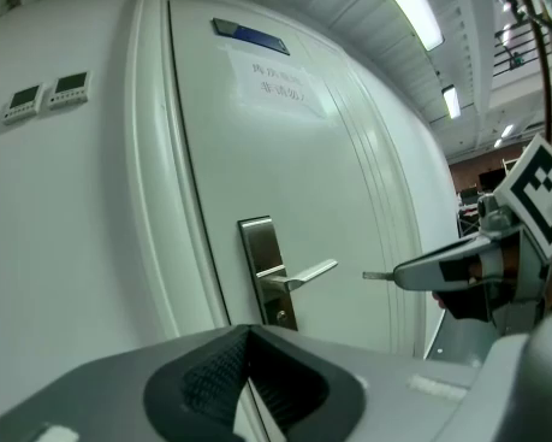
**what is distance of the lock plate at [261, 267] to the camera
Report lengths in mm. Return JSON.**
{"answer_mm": 309}

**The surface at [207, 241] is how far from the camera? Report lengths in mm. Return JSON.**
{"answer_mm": 281}

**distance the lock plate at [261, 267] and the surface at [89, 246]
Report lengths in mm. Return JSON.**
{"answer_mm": 276}

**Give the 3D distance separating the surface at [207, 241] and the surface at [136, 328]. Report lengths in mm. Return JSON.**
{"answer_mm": 175}

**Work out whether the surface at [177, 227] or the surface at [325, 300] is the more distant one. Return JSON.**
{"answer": "surface at [325, 300]"}

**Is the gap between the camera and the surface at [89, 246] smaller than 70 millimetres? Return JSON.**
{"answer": false}

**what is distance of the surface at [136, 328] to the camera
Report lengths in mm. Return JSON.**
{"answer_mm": 188}

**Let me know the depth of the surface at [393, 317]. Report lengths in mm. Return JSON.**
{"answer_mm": 580}

